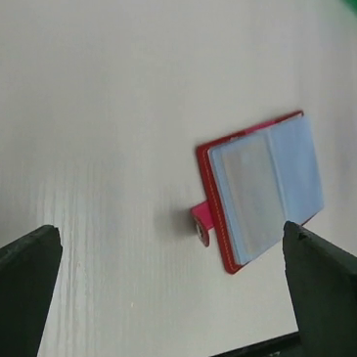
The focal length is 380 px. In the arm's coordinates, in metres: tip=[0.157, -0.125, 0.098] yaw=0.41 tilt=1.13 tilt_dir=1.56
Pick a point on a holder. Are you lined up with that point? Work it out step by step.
Holder: at (209, 194)
Going straight down, the gripper lands at: (69, 230)
Gap right in the image ≈ 0.110 m
Gap up in the image ≈ 0.025 m
Image right, in the arm's axes = (cos(yaw), sin(yaw)) = (cos(0.41), sin(0.41)) = (0.917, 0.399)
Image up, in the arm's axes = (-sin(yaw), cos(yaw)) = (-0.399, 0.917)
Move = gap right · image right + gap up · image up = 0.110 · (0.917, 0.399) + 0.025 · (-0.399, 0.917) = (0.091, 0.067) m
Target = tip + move = (0.157, -0.125) + (0.091, 0.067) = (0.248, -0.058) m
Length of the move = √(0.091² + 0.067²) = 0.113 m
Lined up (within 0.02 m)? 0.113 ≥ 0.02, so no
